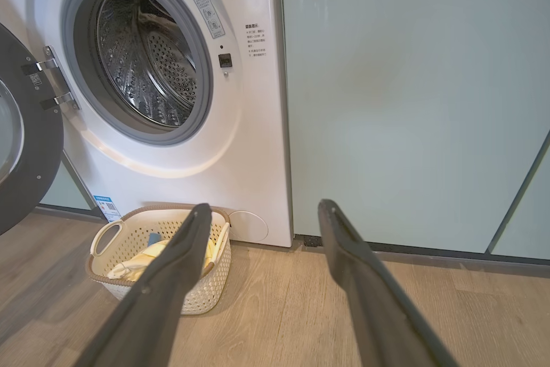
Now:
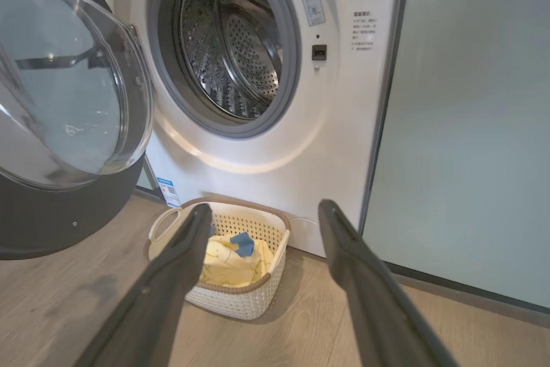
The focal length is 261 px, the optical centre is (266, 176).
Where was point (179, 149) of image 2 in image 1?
[111, 163]
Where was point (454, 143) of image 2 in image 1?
[343, 125]
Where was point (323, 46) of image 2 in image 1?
[228, 55]
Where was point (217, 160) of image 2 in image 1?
[150, 168]
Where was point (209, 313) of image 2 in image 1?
hidden
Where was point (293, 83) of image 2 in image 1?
[209, 90]
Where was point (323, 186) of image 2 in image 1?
[250, 180]
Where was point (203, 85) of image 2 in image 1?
[130, 99]
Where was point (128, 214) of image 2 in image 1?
[68, 239]
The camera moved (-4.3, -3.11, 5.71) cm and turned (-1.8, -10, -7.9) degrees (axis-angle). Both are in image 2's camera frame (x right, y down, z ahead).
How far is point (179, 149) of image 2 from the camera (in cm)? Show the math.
In image 1: (111, 163)
Lens distortion: small
Corrected for the turn = (111, 163) rotated by (1.8, 10, 7.9) degrees = (170, 140)
Parallax in x = 170 - 179 = -9 px, too small to triangulate
Depth by eye: about 64.6 cm
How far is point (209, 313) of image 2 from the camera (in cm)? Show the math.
In image 1: hidden, so can't triangulate
Depth by eye: about 55.8 cm
